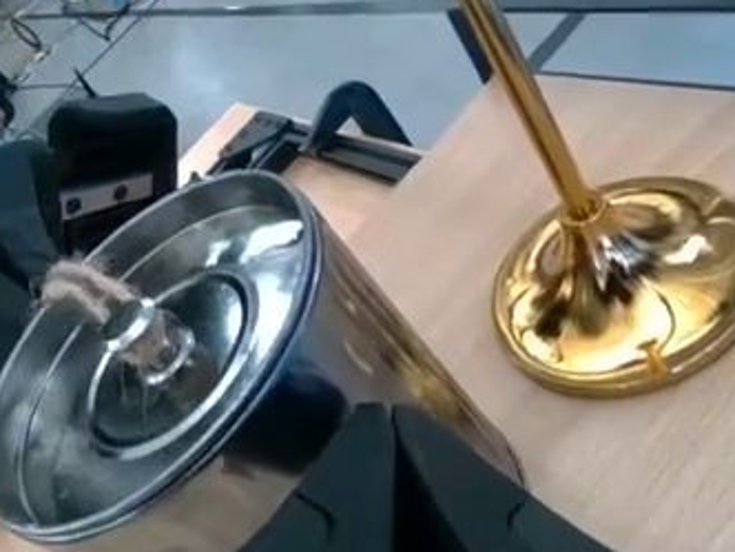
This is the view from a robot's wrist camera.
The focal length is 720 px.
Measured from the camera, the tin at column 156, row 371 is 11.1 cm away.
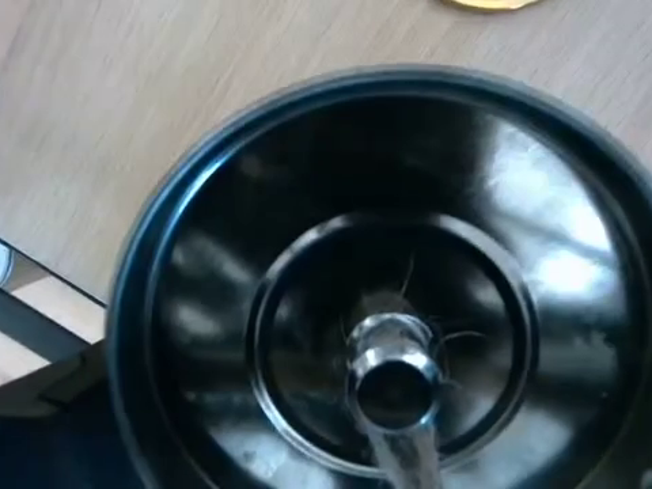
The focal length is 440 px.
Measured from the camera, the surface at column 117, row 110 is 13.5 cm away.
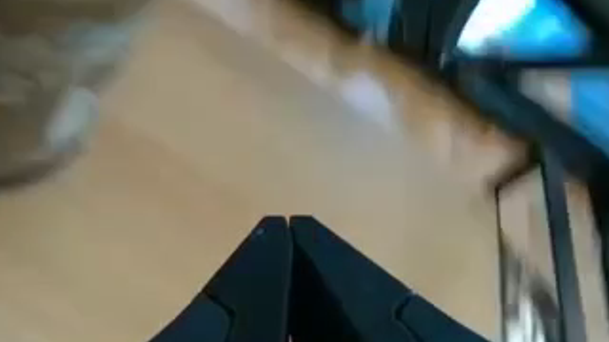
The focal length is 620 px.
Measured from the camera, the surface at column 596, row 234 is 65.8 cm away.
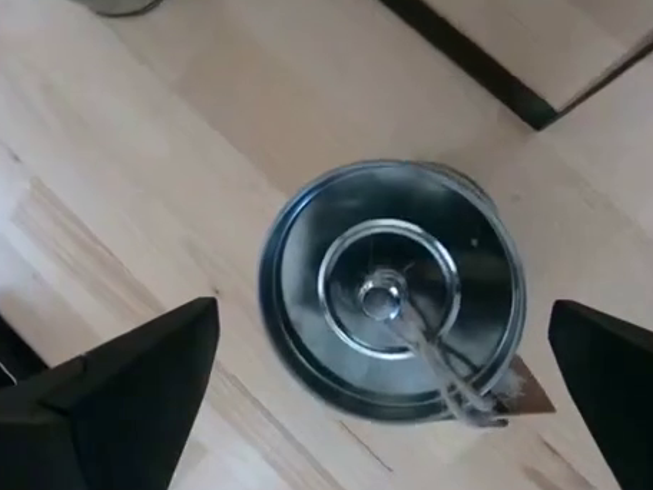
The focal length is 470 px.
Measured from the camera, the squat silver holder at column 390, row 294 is 12.9 cm away.
